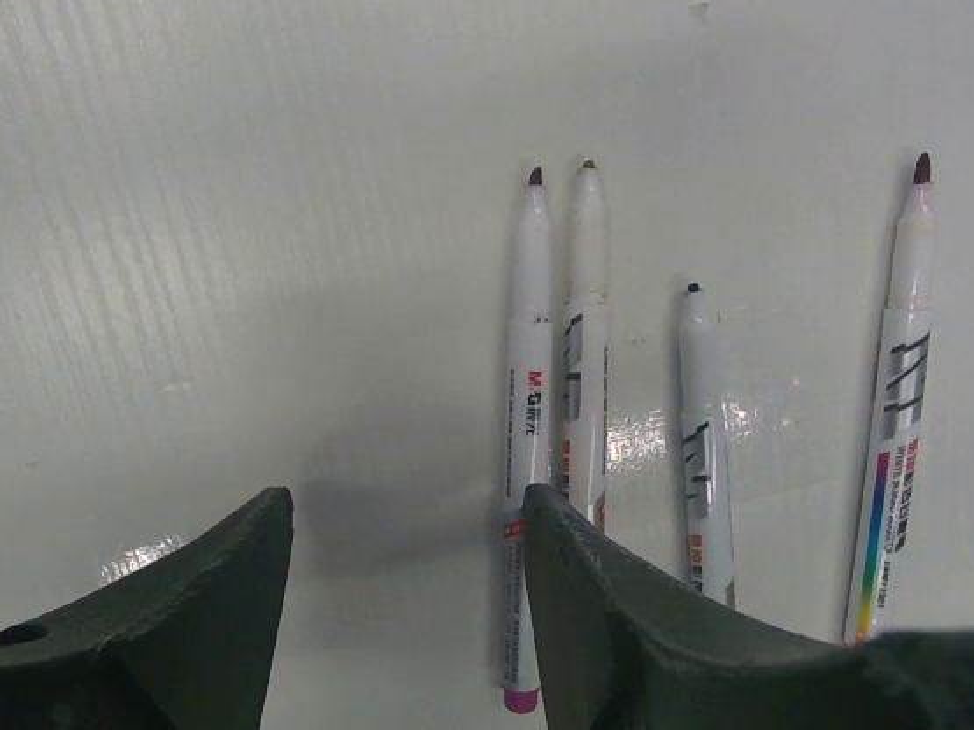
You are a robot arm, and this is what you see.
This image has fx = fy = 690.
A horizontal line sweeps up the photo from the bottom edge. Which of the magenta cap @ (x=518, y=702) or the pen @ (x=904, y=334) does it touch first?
the magenta cap
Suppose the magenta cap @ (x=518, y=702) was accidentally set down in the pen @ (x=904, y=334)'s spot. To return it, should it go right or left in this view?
left
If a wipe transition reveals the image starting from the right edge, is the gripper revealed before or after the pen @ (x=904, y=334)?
after
